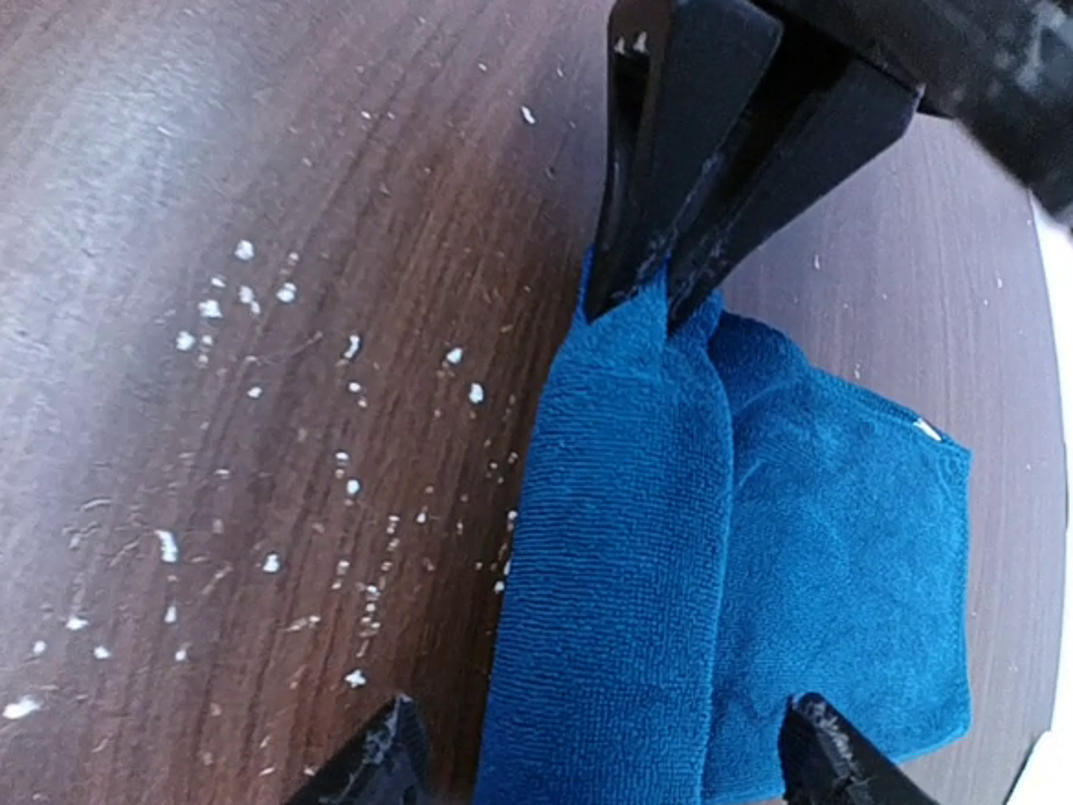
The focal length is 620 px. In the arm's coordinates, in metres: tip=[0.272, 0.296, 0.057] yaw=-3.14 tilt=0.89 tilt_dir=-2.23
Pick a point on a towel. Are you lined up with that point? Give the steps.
Towel: pixel (600, 686)
Where the gripper would land if it went straight down: (583, 725)
Offset right in the image ≈ 0.003 m
Offset up in the image ≈ 0.007 m
Image right, in the arm's axes = (cos(yaw), sin(yaw)) = (cos(-3.14), sin(-3.14)) = (-1.000, -0.002)
Image up, in the arm's axes = (-sin(yaw), cos(yaw)) = (0.002, -1.000)
Move = offset right × image right + offset up × image up = 0.003 × (-1.000, -0.002) + 0.007 × (0.002, -1.000) = (-0.003, -0.007) m
Goal = tip + move = (0.272, 0.296) + (-0.003, -0.007) = (0.269, 0.289) m
Length of the move = √((-0.003)² + (-0.007)²) = 0.008 m
Lined up (within 0.02 m)? 0.008 < 0.02, so yes
